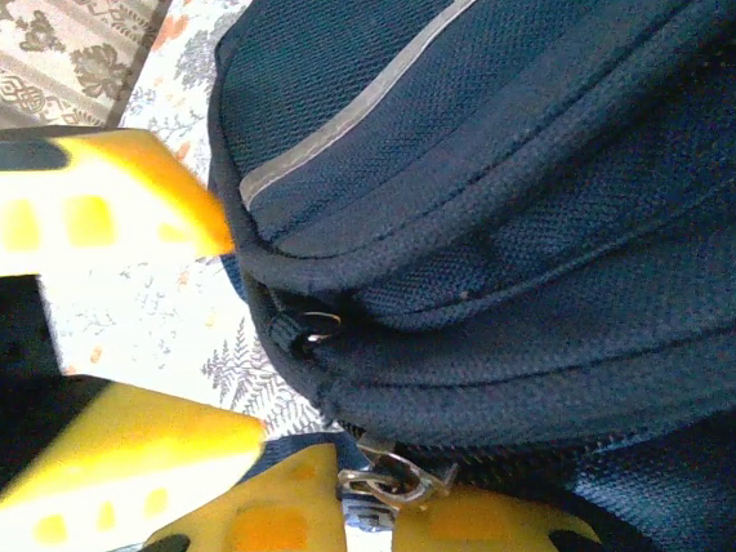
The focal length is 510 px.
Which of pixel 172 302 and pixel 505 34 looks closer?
pixel 505 34

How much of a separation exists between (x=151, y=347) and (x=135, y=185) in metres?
0.34

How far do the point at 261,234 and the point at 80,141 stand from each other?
0.04 m

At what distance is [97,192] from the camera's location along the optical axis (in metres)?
0.10

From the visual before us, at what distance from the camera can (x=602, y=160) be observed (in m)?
0.07

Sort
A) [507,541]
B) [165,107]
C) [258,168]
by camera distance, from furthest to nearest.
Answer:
[165,107] → [258,168] → [507,541]

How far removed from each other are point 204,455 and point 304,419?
15.9cm

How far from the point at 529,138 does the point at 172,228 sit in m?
0.07

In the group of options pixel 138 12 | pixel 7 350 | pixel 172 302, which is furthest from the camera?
pixel 138 12

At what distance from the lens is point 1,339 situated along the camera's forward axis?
142 mm

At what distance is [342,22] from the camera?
11.1 centimetres

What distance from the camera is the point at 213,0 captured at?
51.9cm

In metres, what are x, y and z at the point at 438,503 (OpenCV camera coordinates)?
(0.010, 0.032, 0.071)

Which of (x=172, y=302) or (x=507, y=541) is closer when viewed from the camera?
(x=507, y=541)

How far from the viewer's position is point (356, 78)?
0.336 ft

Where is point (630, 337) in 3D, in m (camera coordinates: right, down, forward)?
(0.032, 0.008, 0.062)

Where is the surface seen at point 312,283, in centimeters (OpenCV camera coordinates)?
(-0.9, 0.1, 8.3)

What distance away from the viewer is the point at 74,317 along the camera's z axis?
0.51m

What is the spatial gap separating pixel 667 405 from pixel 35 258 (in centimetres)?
10.9

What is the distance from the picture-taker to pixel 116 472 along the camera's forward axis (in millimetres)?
120

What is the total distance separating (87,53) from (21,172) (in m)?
0.63

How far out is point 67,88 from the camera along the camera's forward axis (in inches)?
23.62
